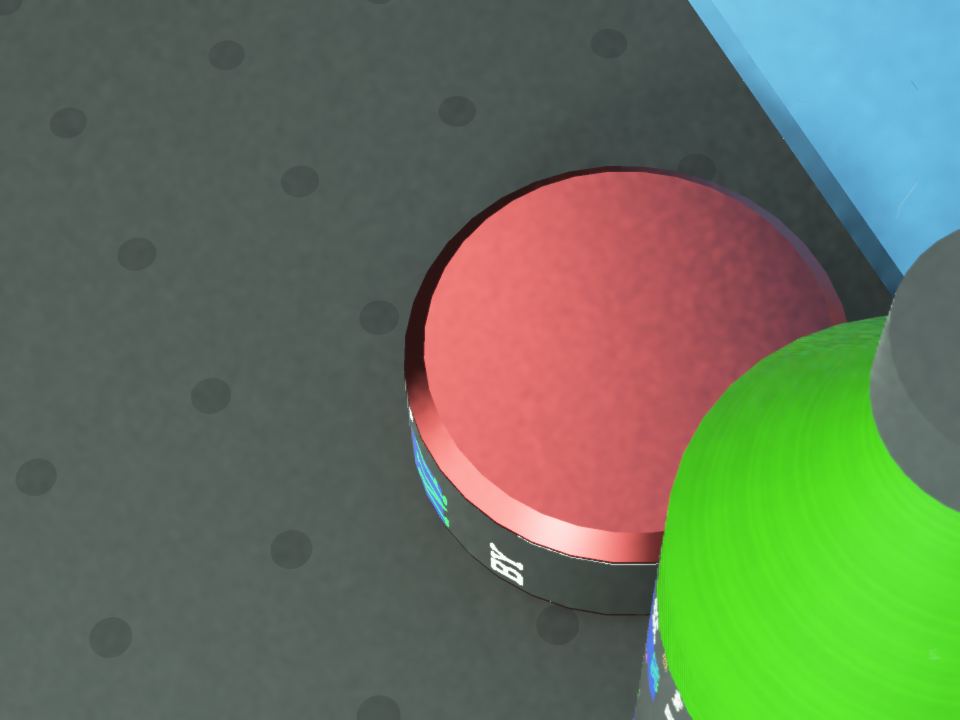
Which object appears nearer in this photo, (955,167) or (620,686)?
(620,686)

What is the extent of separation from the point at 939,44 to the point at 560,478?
0.476ft

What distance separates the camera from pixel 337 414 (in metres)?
0.40

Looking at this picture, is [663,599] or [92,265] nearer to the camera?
[663,599]

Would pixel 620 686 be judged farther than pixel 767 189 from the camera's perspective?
No

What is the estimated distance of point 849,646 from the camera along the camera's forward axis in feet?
0.75

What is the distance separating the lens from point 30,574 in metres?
0.39

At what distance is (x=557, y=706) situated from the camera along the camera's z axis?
1.228 ft

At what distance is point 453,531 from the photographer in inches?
15.12

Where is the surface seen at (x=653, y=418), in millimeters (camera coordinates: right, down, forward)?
(32, 11, 363)

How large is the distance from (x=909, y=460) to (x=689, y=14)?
259mm

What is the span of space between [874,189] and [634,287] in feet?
0.23

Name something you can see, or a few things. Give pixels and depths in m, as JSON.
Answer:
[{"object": "can", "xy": [592, 367], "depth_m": 0.369}]

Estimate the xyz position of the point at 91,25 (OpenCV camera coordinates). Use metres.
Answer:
(-0.089, -0.076, 0.452)

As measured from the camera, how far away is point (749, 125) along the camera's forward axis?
0.44 meters

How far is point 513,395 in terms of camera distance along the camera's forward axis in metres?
0.37

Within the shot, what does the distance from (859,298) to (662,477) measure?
0.08m

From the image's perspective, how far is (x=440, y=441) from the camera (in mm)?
364
